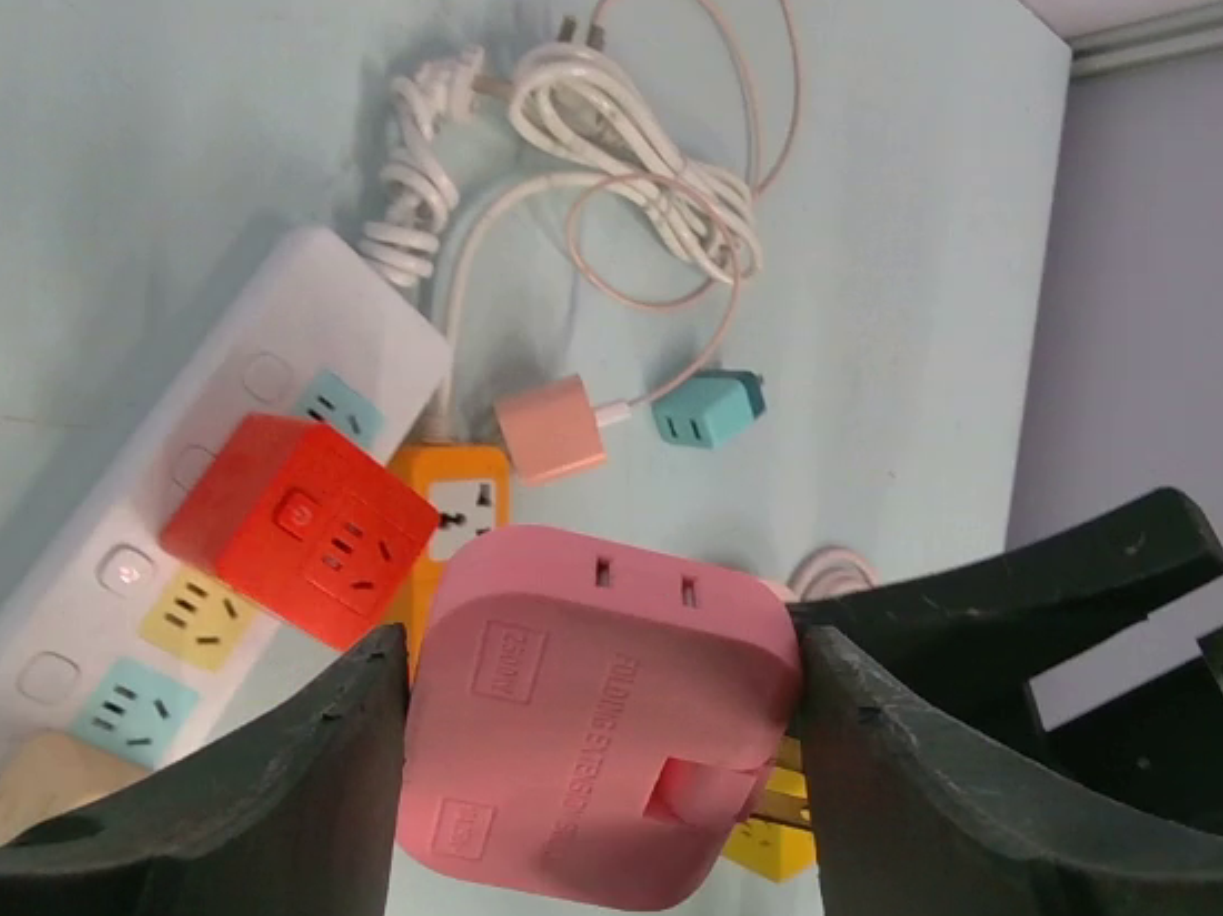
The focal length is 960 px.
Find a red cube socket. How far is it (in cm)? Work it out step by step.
Location: (299, 521)
Endpoints: (210, 466), (403, 581)
Size in pixels = √((403 - 210)² + (581 - 466)²) = 225 px
Physical size ≈ 7.6 cm
Depth = focal length × physical size / size in pixels = 960 × 7.6 / 225 = 32.4 cm
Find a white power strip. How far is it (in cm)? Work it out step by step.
Location: (121, 643)
Endpoints: (69, 521), (253, 661)
Size in pixels = √((253 - 69)² + (661 - 521)²) = 231 px
Physical size ≈ 8.0 cm
Depth = focal length × physical size / size in pixels = 960 × 8.0 / 231 = 33.2 cm
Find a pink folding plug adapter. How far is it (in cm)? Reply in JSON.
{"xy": [605, 688], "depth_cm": 13.6}
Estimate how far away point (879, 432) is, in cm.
67.2
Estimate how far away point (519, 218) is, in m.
0.45
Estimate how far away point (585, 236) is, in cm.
47.7
